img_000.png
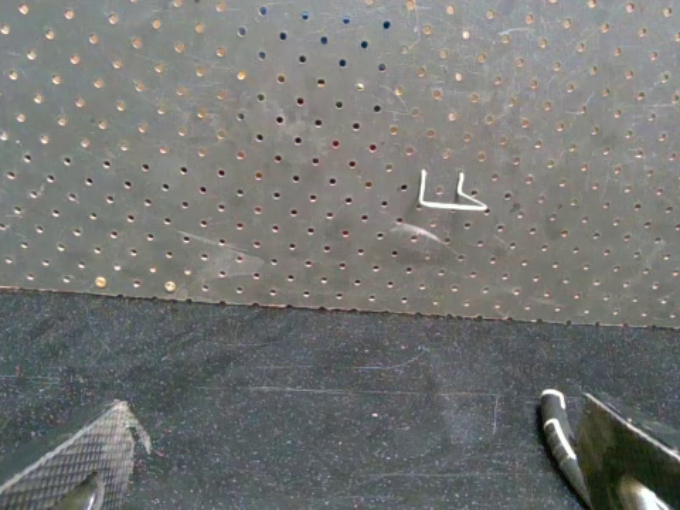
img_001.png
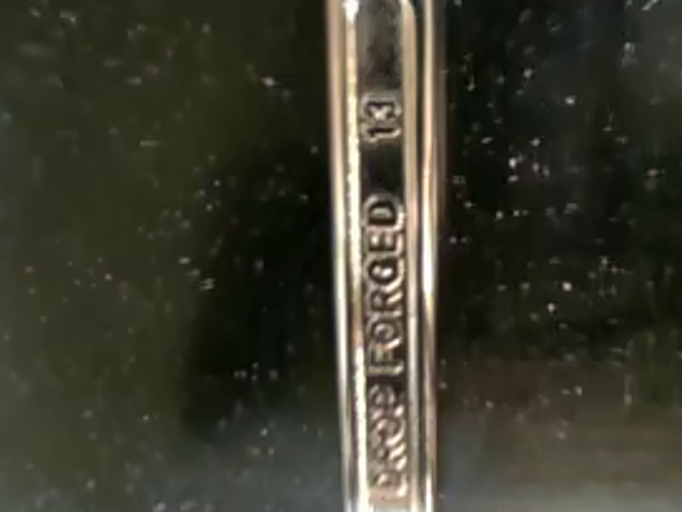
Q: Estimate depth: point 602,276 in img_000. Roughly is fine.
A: 0.37 metres.
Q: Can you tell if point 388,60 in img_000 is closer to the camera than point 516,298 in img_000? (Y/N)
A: Y.
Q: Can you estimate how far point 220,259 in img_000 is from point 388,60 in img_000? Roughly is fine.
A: 0.19 metres.
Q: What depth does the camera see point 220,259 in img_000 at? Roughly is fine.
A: 0.35 metres.
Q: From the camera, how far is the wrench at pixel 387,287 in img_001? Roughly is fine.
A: 0.11 metres.
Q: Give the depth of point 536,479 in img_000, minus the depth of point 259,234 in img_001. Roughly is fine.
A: 0.15 metres.
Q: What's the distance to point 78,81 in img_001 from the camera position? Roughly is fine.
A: 0.11 metres.
